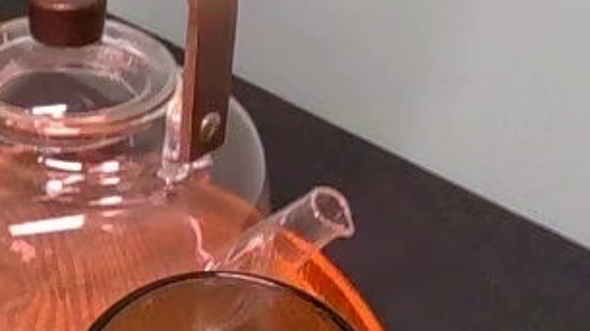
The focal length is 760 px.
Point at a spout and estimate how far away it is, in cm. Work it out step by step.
Location: (281, 240)
Endpoints: (267, 217), (300, 267)
Apparent size = sqrt((300 - 267)**2 + (267 - 217)**2) = 60 px
True size ~ 1.8 cm
Distance = focal length * true size / apparent size = 760 * 1.8 / 60 = 22.8 cm
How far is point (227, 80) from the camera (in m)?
0.225
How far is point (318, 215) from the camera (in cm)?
21.4
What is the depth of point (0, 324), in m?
0.241
